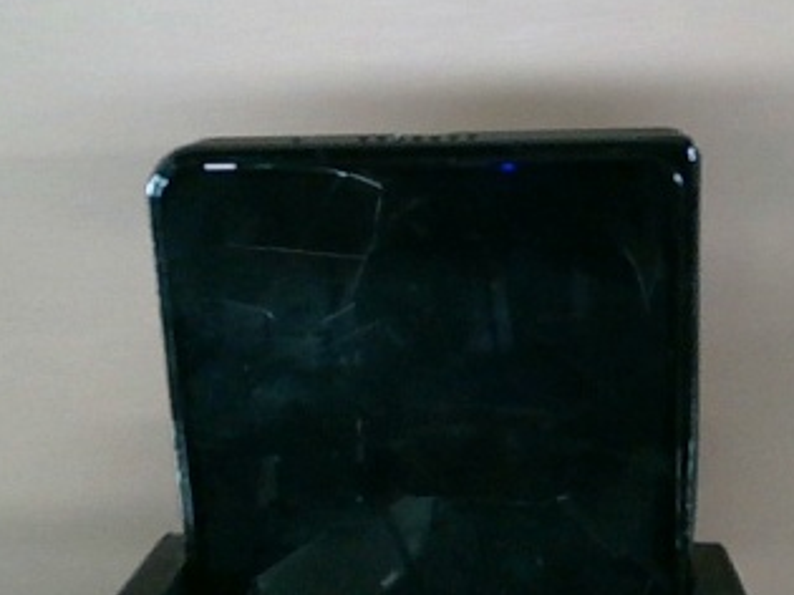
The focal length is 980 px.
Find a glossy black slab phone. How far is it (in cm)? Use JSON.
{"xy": [432, 334], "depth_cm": 12.3}
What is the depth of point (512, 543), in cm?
12.8
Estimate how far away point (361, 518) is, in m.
0.13
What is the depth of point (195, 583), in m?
0.14
